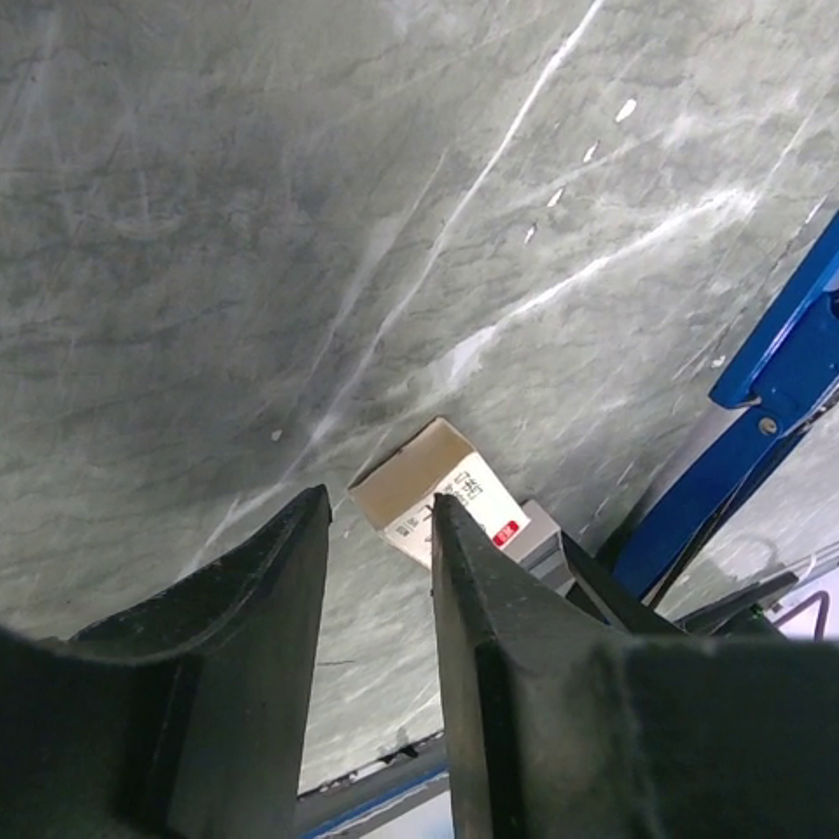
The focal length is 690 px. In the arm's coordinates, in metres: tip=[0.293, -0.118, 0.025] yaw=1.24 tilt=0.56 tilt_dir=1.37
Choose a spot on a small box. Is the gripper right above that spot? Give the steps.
Small box: at (437, 462)
Where the gripper would land: (341, 452)
Offset right in the image ≈ 0.021 m
Offset up in the image ≈ -0.005 m
Image right, in the arm's axes = (cos(yaw), sin(yaw)) = (cos(1.24), sin(1.24)) = (0.325, 0.946)
Image up, in the arm's axes = (-sin(yaw), cos(yaw)) = (-0.946, 0.325)
Move = offset right × image right + offset up × image up = 0.021 × (0.325, 0.946) + (-0.005) × (-0.946, 0.325) = (0.012, 0.018) m
New position = tip + move = (0.293, -0.118) + (0.012, 0.018) = (0.305, -0.100) m
Length of the move = √(0.012² + 0.018²) = 0.022 m
Lined up (within 0.02 m)? 0.022 ≥ 0.02, so no
